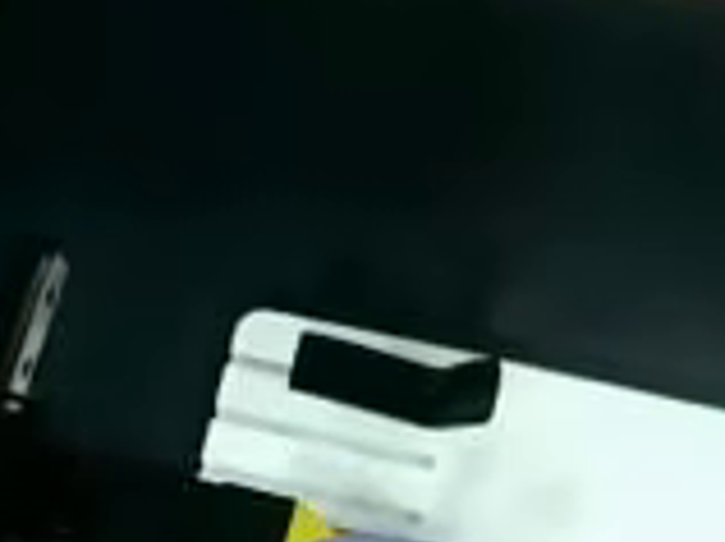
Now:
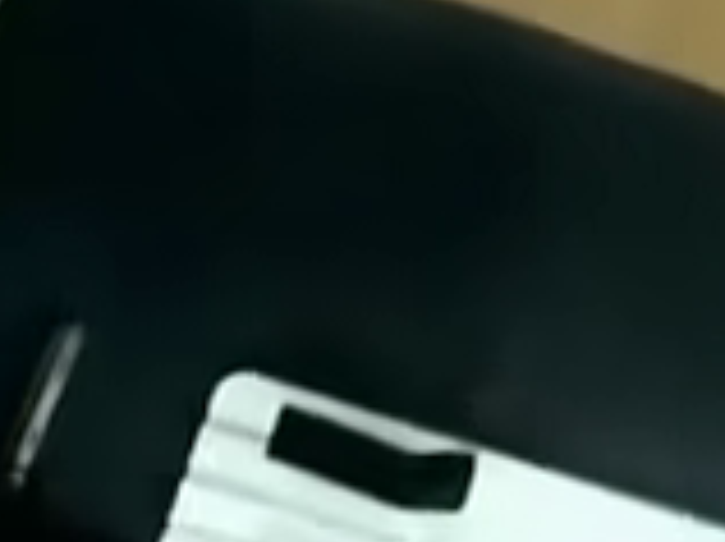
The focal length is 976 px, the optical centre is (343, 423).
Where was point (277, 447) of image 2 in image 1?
[300, 378]
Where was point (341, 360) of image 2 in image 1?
[359, 287]
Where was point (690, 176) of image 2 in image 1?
[694, 71]
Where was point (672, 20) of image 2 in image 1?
out of view
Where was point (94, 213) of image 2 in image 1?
[100, 172]
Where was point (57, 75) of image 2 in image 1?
[51, 44]
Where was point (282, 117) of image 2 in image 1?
[277, 56]
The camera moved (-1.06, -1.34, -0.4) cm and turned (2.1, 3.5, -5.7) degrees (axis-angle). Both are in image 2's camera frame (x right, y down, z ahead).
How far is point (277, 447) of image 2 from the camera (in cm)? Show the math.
Match in image 1: (300, 378)
Lens distortion: small
Corrected for the turn = (300, 378) rotated by (-2.1, -3.5, 5.7) degrees = (243, 407)
Parallax in y = 407 − 447 = -40 px
Pixels from centre = 407 − 423 = -16 px
Depth = (focal length × move down − pixels from centre × move ahead) / parallax = (976 × (-1.34) − (-16) × (-0.4)) / (-40) = (-1307.84 − 6.4) / (-40) = -1314.24 / (-40) = 32.9 cm
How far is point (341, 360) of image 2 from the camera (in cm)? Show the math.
Match in image 1: (359, 287)
Lens distortion: small
Corrected for the turn = (359, 287) rotated by (-2.1, -3.5, 5.7) degrees = (311, 322)
Parallax in y = 322 − 360 = -38 px
Pixels from centre = 322 − 423 = -101 px
Depth = (focal length × move down − pixels from centre × move ahead) / parallax = (976 × (-1.34) − (-101) × (-0.4)) / (-38) = (-1307.84 − 40.4) / (-38) = -1348.24 / (-38) = 35.5 cm
